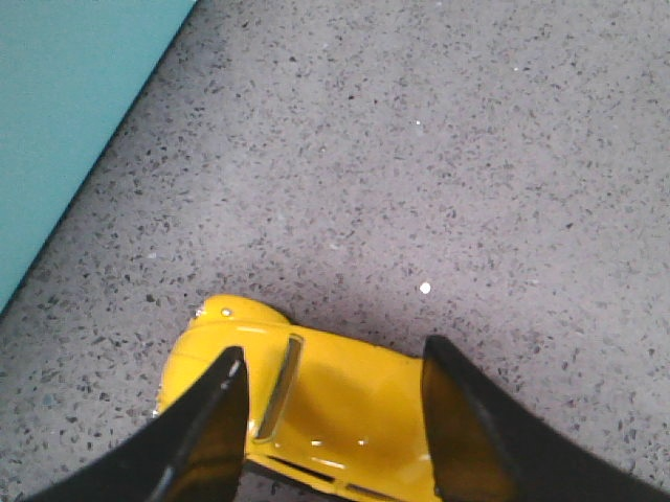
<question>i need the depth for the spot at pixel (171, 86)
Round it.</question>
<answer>8 inches.</answer>
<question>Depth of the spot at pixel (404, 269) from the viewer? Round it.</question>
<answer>7 inches.</answer>
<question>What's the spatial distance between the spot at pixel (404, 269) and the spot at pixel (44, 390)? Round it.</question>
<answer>5 inches.</answer>
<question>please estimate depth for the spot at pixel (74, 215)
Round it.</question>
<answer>7 inches.</answer>
